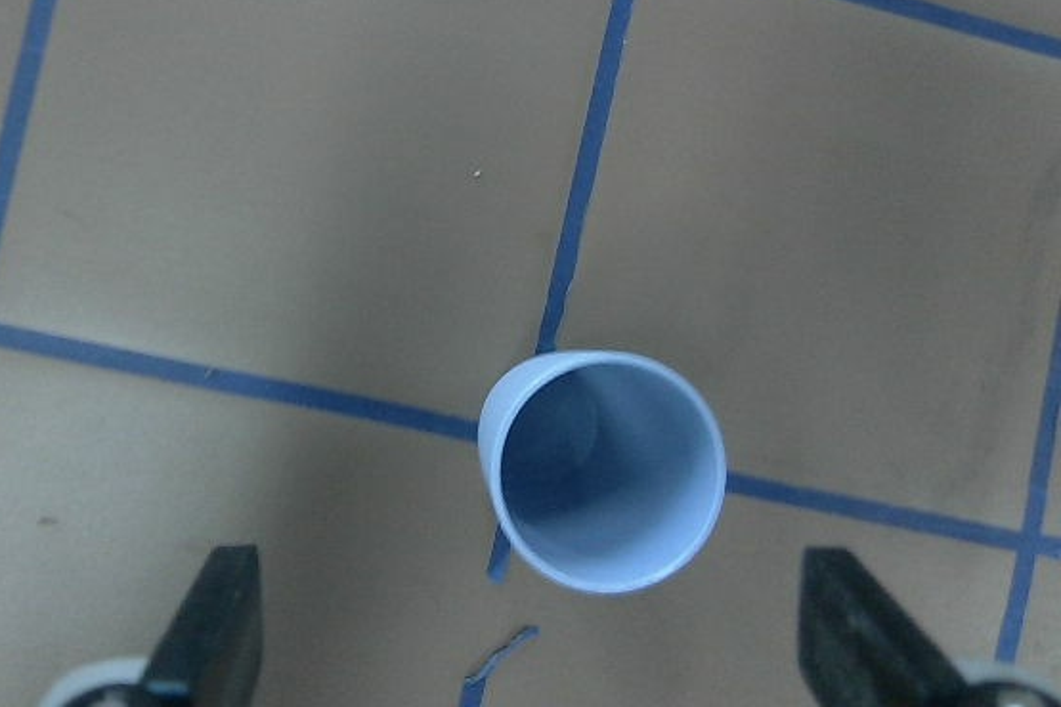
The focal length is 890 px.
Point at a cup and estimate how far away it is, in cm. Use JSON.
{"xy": [599, 444], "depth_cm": 39.1}
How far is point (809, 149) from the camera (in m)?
0.409
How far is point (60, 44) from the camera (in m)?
0.376
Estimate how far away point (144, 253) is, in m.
0.377
